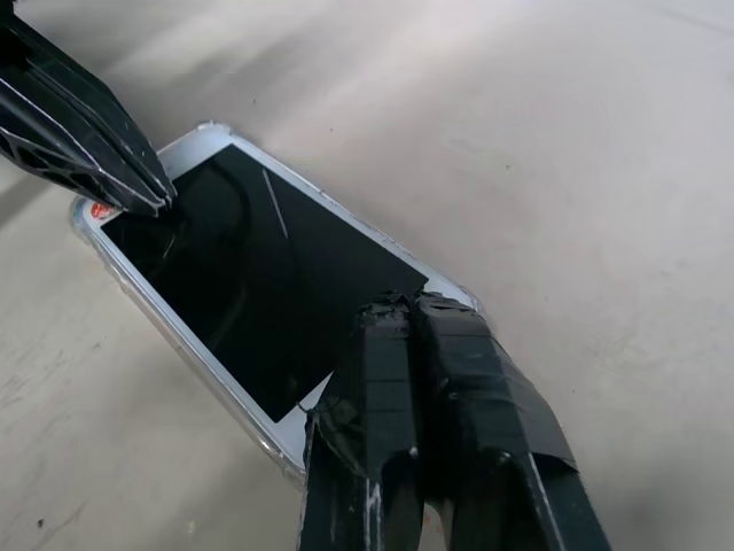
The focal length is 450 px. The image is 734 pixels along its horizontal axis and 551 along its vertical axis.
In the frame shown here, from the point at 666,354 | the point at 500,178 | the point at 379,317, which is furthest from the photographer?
the point at 500,178

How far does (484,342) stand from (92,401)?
0.09 metres

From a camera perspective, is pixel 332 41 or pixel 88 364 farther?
pixel 332 41

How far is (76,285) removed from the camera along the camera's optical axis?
0.403 ft

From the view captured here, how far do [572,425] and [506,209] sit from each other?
0.06 meters

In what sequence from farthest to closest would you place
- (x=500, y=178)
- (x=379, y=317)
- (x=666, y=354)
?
(x=500, y=178), (x=666, y=354), (x=379, y=317)

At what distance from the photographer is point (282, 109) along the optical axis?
15.3cm

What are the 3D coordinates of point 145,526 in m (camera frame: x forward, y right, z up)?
(0.091, -0.044, -0.051)

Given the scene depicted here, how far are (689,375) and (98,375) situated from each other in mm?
136

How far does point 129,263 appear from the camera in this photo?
120 mm

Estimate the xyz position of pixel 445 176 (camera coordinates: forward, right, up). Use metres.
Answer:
(0.132, 0.025, 0.029)

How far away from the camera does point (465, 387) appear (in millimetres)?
61

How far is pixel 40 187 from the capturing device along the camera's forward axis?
0.14m

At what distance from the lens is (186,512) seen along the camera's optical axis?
0.09 metres

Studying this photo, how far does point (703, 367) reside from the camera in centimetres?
9.8

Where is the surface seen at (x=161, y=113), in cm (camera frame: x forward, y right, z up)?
(15.7, -7.0, 5.6)

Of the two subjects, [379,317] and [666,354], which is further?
[666,354]

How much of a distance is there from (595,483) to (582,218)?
0.07m

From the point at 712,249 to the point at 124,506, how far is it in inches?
5.84

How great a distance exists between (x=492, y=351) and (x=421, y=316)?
0.01 meters

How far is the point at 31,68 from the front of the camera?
0.11 meters

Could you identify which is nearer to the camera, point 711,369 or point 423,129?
point 711,369

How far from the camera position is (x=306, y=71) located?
16.2 cm
